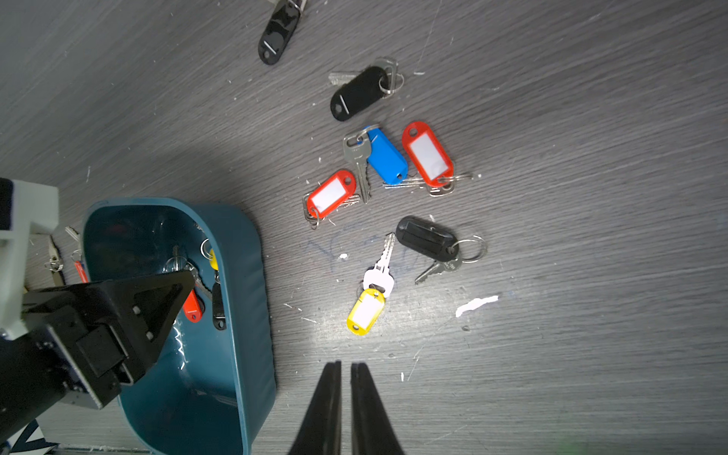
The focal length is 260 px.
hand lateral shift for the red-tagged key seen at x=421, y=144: right by 49 mm
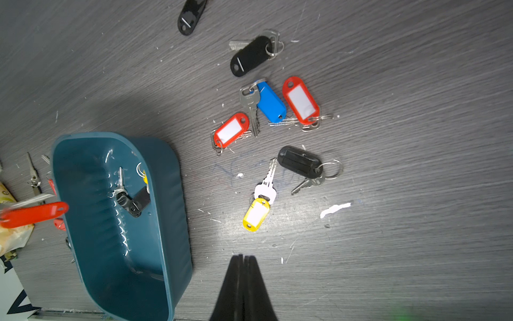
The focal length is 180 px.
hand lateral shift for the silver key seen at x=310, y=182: right by 67 mm
